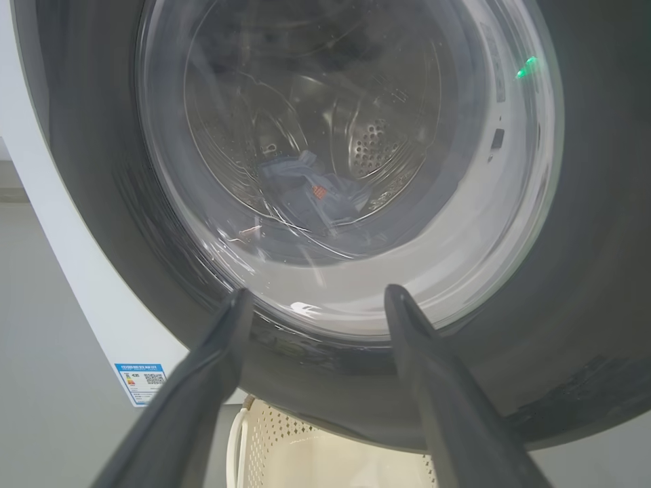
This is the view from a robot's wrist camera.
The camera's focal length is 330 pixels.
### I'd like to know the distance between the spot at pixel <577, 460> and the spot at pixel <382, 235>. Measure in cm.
47.5 centimetres.

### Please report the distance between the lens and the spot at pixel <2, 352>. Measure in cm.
60.6 centimetres.

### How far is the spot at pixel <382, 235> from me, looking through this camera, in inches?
15.9 inches.

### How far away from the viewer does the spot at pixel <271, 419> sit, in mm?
485 millimetres.

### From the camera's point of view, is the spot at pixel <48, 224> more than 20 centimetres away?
Yes.

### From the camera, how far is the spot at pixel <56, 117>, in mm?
241 millimetres.

